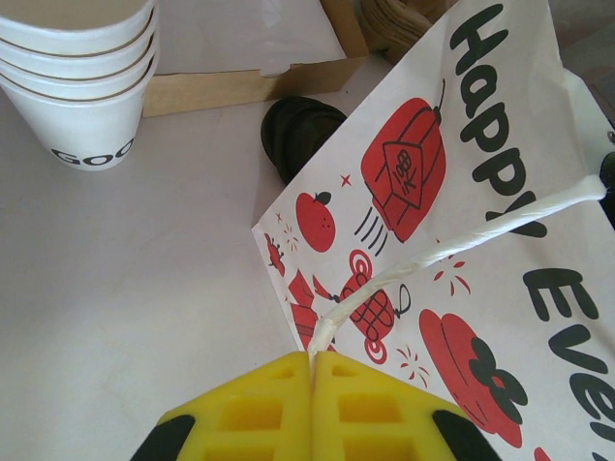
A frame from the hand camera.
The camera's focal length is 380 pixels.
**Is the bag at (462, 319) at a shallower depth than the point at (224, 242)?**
yep

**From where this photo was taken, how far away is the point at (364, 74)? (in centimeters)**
about 43.5 cm

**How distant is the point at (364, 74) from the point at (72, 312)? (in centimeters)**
about 37.1 cm

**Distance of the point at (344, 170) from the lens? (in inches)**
about 7.8 in

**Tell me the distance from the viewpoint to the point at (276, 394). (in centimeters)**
about 7.1 cm

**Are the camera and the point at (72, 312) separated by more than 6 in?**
yep

